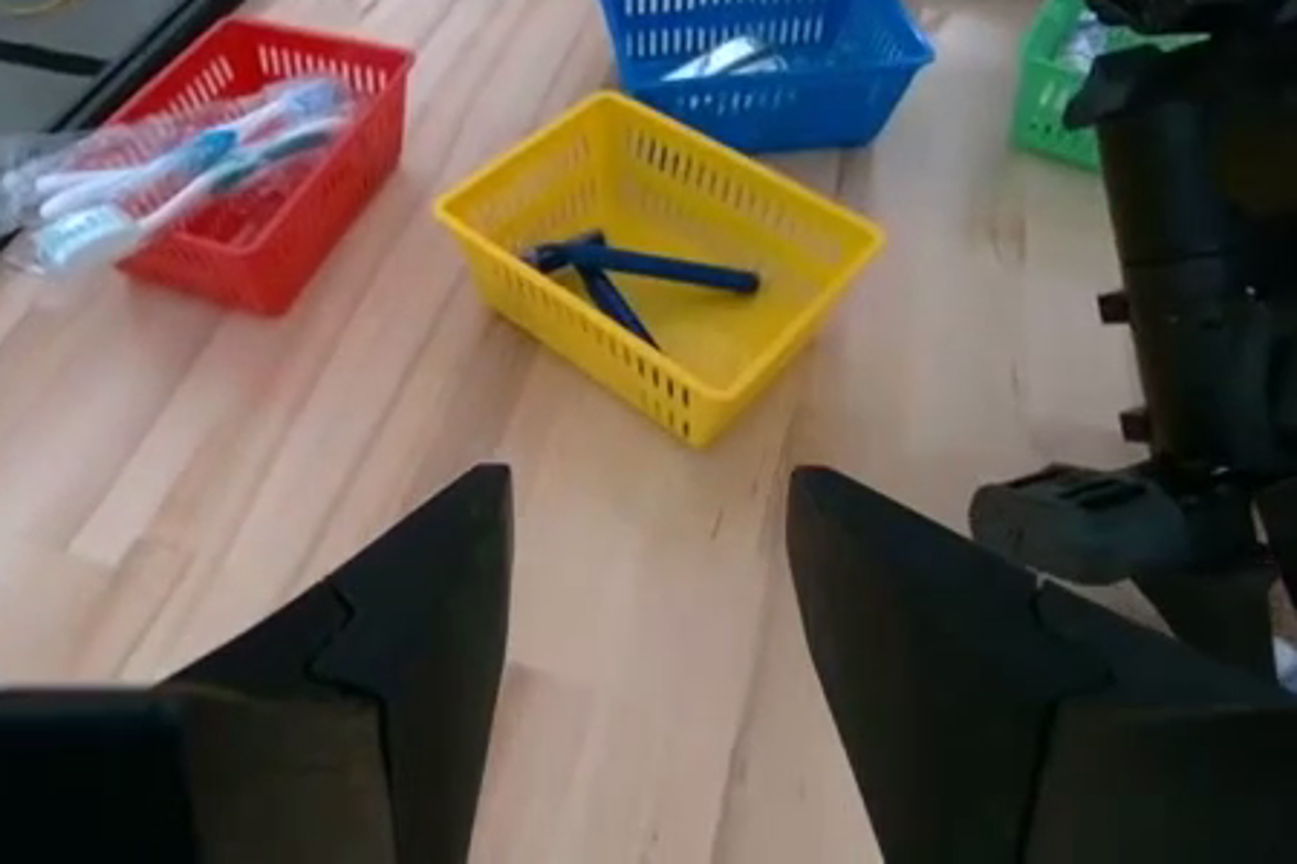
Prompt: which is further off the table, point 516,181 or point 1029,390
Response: point 516,181

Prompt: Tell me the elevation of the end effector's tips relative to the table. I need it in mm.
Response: 216 mm

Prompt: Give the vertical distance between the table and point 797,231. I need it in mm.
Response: 39 mm

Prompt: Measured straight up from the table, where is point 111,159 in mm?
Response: 65 mm

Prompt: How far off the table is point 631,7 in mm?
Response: 34 mm

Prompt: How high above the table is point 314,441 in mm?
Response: 0 mm

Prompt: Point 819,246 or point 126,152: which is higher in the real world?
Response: point 126,152

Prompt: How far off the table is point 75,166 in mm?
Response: 70 mm

